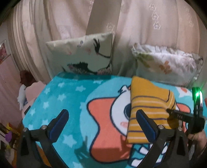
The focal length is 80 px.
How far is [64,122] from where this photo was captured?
3.55 inches

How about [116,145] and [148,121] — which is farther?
[116,145]

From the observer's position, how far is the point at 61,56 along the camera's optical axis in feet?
1.188

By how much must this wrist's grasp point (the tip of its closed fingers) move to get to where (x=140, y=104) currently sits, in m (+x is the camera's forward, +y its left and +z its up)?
(0.113, -0.129, -0.027)

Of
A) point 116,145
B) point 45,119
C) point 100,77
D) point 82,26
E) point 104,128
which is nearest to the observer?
point 116,145

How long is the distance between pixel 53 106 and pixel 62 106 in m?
0.061

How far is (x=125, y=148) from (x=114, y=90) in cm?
25.7

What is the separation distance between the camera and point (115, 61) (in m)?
0.447

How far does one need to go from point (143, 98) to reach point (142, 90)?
0.132 ft

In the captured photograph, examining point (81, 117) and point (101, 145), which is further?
point (81, 117)

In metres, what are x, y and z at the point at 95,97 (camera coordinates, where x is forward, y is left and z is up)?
(0.358, 0.031, -0.050)

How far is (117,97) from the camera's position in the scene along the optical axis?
0.342 m

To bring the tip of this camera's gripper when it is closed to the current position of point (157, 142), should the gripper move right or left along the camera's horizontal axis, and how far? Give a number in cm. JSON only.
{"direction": "right", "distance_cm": 4.9}

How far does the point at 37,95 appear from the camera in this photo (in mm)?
814

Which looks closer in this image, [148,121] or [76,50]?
[148,121]

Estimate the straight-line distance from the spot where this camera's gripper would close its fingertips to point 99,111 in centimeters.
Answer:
18.5

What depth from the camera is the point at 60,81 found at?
47.8 centimetres

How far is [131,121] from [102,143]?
120 millimetres

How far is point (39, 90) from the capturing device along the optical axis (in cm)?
80.3

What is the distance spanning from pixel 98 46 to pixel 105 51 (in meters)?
0.041

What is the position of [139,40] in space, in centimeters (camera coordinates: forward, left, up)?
(30.1, -17.7, 21.8)

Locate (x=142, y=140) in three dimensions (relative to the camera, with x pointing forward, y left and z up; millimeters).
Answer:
(168, -115, -156)

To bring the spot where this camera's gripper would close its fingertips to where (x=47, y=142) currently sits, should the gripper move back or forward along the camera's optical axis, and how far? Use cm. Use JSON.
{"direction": "back", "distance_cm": 8.6}

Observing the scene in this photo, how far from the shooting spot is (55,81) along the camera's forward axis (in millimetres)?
485

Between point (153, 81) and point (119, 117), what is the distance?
0.290 m

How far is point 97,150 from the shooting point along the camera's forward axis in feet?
0.630

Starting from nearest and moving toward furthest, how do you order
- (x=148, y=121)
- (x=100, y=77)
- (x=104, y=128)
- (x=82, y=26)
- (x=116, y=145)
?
(x=148, y=121)
(x=116, y=145)
(x=104, y=128)
(x=82, y=26)
(x=100, y=77)
